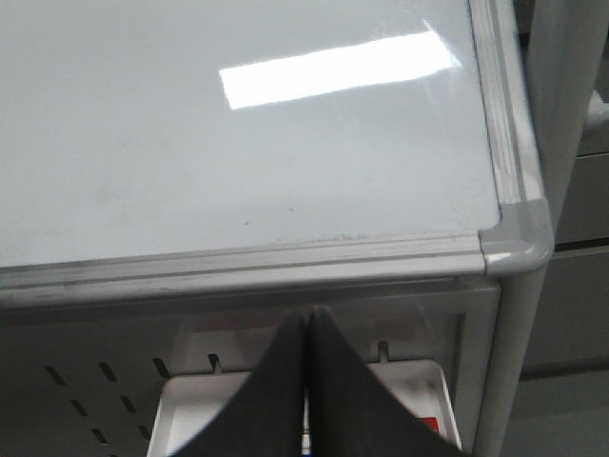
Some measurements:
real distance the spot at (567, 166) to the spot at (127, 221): 0.209 metres
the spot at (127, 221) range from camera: 0.227 metres
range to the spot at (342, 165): 0.225 metres
